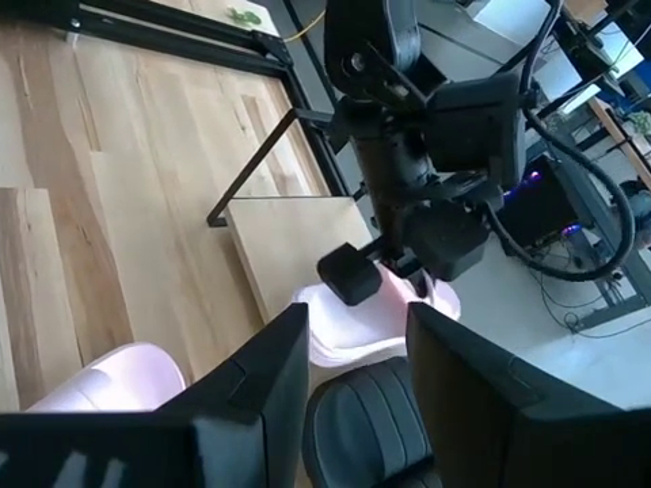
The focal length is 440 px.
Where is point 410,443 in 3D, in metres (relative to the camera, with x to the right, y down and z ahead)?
(0.075, 0.177, 0.389)

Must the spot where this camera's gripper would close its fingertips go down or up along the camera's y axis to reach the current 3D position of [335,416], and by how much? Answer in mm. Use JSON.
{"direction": "down", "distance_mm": 128}

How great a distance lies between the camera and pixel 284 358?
0.243ft

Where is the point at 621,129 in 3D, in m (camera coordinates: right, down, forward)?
(1.815, -0.702, 2.684)

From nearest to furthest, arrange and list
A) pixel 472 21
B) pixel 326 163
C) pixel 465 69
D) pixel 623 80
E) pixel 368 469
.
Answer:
pixel 368 469, pixel 326 163, pixel 623 80, pixel 465 69, pixel 472 21

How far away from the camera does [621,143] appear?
267.7 cm

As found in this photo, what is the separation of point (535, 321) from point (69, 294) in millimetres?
2729

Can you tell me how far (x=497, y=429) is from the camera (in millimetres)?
63

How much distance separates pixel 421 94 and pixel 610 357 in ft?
11.03

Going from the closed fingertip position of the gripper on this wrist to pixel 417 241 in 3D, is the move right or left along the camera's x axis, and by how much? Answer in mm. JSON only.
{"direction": "right", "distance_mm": 65}

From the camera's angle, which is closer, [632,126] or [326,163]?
[326,163]

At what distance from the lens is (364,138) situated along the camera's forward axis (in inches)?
14.34

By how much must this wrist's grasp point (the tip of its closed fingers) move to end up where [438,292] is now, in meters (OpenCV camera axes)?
(0.117, 0.035, 0.385)

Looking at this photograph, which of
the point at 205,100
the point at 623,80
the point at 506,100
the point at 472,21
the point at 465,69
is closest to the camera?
the point at 506,100

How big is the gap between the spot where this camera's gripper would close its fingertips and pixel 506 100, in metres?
0.27

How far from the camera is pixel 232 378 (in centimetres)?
6.7

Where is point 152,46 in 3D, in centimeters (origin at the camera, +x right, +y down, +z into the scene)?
(-22.4, -25.6, 56.7)

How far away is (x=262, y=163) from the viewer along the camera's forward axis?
0.59 meters

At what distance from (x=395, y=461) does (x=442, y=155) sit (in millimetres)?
262

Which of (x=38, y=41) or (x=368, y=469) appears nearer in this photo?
(x=368, y=469)

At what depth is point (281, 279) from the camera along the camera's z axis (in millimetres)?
449

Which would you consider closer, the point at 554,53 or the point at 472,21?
the point at 554,53

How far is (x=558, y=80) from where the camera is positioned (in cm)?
320.3

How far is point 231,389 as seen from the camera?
0.06 meters

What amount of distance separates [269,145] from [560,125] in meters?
3.29

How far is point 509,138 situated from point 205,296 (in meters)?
0.31

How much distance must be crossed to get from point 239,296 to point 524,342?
2.37 meters
